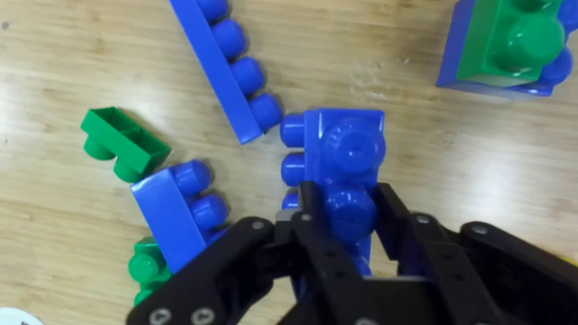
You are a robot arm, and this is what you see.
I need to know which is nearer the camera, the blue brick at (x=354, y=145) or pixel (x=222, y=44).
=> The blue brick at (x=354, y=145), I think.
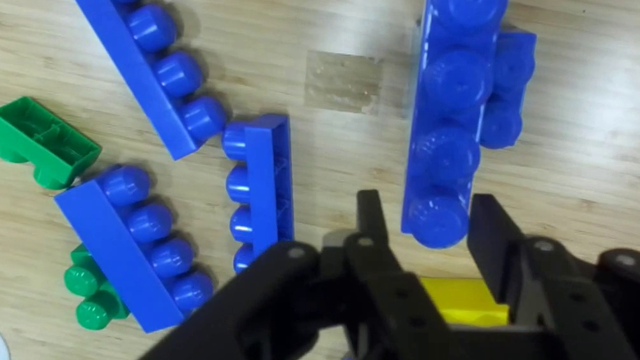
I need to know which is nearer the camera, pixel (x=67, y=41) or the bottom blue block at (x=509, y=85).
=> The bottom blue block at (x=509, y=85), I think.
